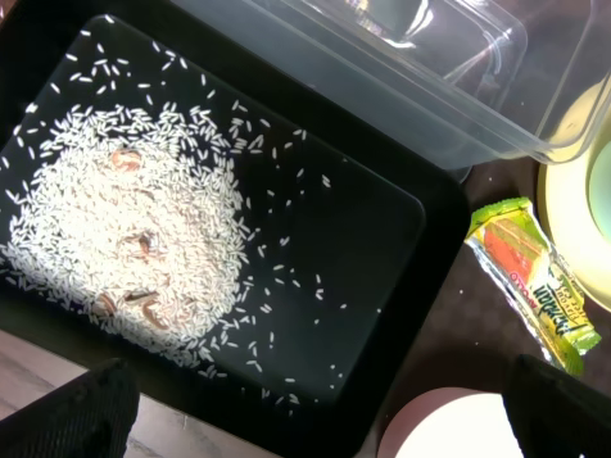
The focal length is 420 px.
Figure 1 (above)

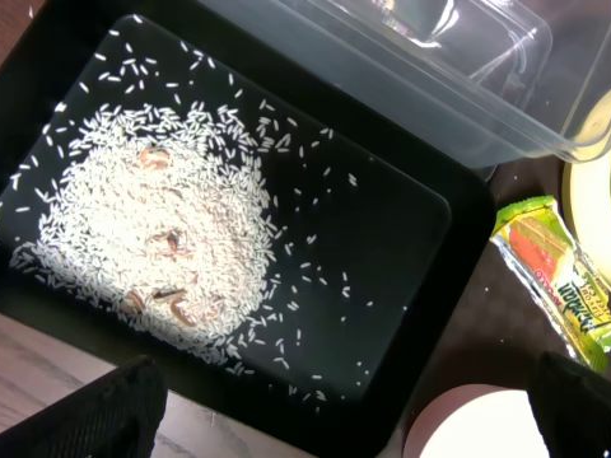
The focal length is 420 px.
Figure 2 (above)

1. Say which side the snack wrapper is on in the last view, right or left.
right
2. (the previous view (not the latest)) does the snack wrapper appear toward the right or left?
right
